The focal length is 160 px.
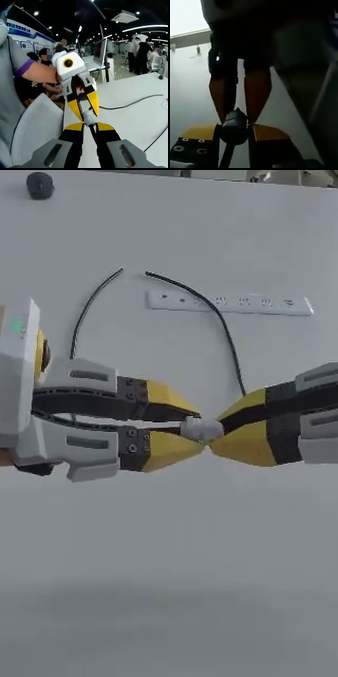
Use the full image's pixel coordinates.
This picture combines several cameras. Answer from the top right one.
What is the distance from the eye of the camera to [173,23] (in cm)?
227.6

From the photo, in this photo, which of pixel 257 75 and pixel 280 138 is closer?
pixel 280 138

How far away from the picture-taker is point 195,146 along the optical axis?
0.271 ft

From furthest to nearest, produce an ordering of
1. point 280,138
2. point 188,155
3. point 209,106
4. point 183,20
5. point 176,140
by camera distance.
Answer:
point 183,20
point 209,106
point 176,140
point 280,138
point 188,155

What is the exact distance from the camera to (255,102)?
146mm

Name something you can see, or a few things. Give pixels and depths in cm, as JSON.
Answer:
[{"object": "gland", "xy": [234, 127], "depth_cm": 11.4}]

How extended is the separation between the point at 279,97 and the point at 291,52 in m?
2.156

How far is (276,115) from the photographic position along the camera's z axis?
1.419ft

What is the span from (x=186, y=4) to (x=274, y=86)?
2329 millimetres

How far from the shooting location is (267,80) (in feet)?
0.510

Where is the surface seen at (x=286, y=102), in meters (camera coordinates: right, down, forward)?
(0.101, 0.059, 0.480)

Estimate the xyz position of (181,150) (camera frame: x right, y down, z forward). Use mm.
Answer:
(-39, 39, 76)

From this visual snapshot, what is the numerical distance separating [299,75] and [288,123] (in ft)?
7.523

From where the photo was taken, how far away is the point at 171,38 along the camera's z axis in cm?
233.3

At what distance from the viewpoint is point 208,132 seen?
0.101 metres

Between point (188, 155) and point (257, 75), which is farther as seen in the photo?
point (257, 75)

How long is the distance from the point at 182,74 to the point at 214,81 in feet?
2.619

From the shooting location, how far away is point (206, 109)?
1.651 ft
